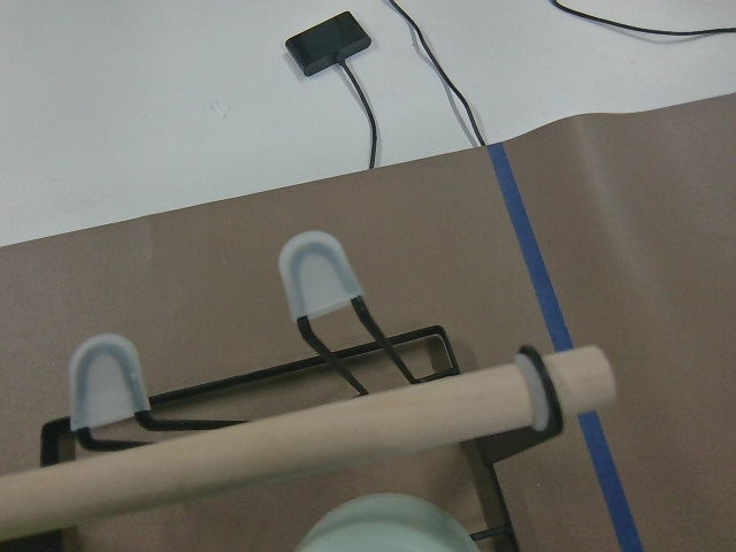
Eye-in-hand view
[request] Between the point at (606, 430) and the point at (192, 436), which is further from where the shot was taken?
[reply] Farther: the point at (606, 430)
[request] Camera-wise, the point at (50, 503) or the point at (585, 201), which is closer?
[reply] It's the point at (50, 503).
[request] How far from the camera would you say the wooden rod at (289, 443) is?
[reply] About 11.1 cm.
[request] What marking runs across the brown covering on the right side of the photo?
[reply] A straight blue stripe that looks like tape runs across it.
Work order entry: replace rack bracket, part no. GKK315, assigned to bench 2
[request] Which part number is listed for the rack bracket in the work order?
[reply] GKK315
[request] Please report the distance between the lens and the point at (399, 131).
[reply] 48.9 cm from the camera.
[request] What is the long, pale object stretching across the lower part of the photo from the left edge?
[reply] It is a round wooden rod.
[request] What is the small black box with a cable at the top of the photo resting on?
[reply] A white surface
